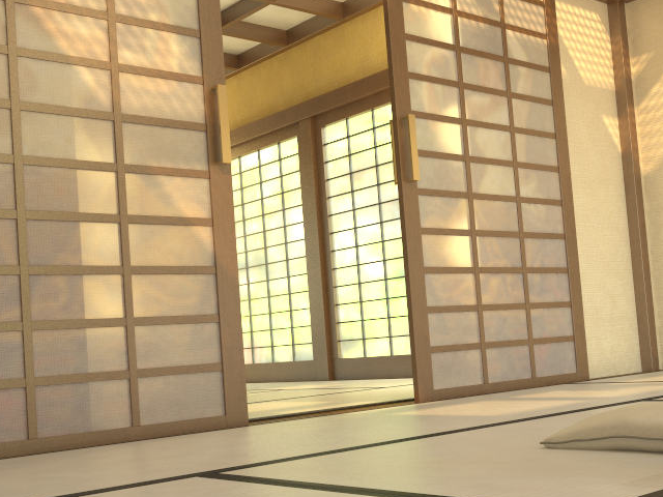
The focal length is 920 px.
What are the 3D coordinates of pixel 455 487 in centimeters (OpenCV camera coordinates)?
(22, 43, 164)

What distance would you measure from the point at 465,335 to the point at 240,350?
1.31m

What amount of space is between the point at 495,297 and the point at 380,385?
165cm

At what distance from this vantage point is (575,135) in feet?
17.4

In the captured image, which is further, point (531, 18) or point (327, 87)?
point (327, 87)

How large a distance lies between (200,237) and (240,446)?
102cm

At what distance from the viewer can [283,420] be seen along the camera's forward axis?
3.50 metres

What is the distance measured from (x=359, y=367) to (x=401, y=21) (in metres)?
3.67

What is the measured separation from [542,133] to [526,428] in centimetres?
263

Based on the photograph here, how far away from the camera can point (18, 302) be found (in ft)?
9.50

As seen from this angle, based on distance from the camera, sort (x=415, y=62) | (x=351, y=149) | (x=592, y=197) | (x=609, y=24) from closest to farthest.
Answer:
(x=415, y=62), (x=592, y=197), (x=609, y=24), (x=351, y=149)

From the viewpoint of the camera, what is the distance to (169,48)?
3.42 m

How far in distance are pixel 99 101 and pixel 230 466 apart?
156 centimetres

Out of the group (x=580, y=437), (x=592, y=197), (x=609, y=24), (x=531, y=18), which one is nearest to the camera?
(x=580, y=437)

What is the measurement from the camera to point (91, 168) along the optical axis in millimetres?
3130

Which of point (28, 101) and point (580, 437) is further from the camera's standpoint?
point (28, 101)

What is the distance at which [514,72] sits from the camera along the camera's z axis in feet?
15.8

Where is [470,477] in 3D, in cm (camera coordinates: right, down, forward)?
(26, 44, 174)

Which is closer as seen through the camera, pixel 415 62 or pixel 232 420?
pixel 232 420

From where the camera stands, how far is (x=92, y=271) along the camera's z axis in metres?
3.08

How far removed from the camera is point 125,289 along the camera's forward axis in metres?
3.15

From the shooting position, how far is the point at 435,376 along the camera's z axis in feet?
13.6

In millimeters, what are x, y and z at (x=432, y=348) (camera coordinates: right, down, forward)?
(454, 452, 4146)
